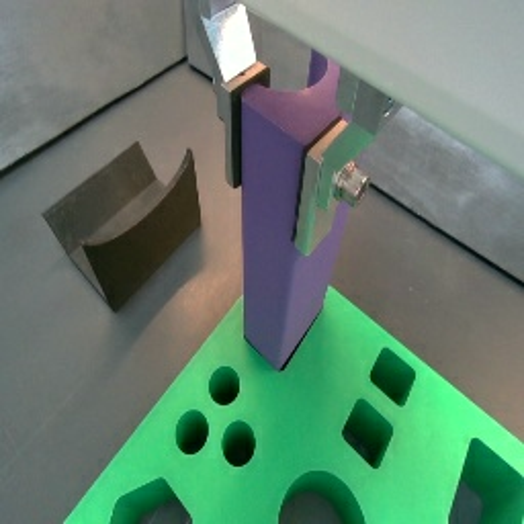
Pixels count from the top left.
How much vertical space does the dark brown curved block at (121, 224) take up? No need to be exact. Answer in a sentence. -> The dark brown curved block at (121, 224) stands 68 millimeters high.
